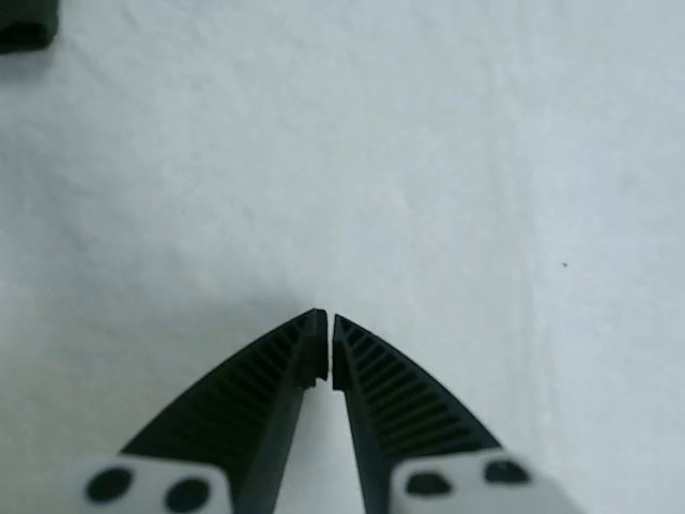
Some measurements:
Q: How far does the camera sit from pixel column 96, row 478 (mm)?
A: 76
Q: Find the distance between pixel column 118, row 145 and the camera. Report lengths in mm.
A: 164
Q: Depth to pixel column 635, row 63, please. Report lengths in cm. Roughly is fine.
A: 20
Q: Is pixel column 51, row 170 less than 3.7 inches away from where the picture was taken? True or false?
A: False
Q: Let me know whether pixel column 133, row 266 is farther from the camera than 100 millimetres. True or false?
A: True
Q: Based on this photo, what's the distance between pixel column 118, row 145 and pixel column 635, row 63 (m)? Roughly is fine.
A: 0.20
